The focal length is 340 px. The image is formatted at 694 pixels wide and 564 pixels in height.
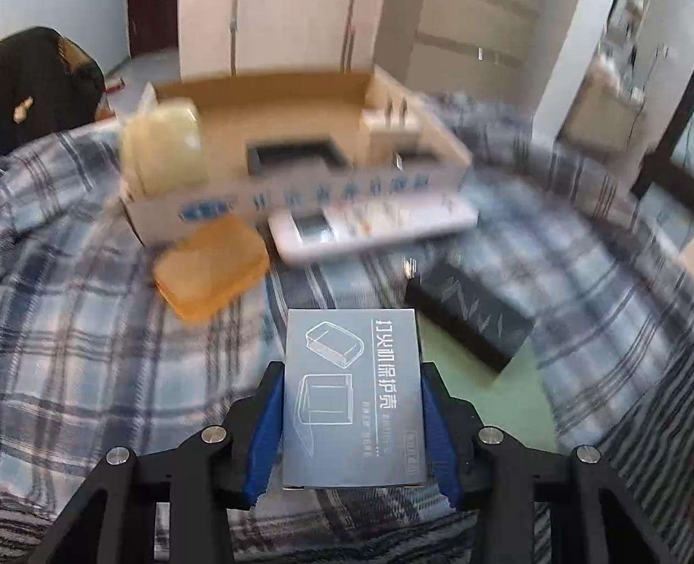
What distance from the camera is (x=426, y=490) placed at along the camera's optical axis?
0.118 m

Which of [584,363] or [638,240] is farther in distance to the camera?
[638,240]

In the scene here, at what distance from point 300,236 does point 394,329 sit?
0.307ft

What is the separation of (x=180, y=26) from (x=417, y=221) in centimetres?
160.4

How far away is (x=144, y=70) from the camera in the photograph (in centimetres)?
244.0

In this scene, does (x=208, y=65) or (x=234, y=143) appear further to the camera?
(x=208, y=65)

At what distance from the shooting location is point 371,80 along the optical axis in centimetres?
32.5

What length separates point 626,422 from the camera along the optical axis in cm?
14.5

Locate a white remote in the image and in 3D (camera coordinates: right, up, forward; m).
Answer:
(375, 231), at (0.017, 0.030, 0.199)

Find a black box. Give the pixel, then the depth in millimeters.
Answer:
(474, 313), 161 millimeters

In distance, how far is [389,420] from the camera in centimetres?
10.0

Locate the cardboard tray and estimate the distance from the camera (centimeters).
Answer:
[298, 198], 19.9 centimeters

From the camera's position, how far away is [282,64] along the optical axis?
134.2 cm

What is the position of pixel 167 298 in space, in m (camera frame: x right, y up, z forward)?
(-0.089, -0.008, 0.151)

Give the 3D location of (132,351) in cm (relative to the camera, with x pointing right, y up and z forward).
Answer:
(-10.8, -3.5, 14.3)

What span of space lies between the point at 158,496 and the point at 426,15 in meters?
1.337

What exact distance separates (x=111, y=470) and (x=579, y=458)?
0.111 m

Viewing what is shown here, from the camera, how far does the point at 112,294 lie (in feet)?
0.527

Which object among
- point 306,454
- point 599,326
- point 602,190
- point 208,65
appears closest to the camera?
point 306,454

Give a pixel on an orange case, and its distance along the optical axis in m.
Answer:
(212, 267), 0.161 m

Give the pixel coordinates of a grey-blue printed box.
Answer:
(353, 401)

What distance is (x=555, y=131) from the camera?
1458 mm
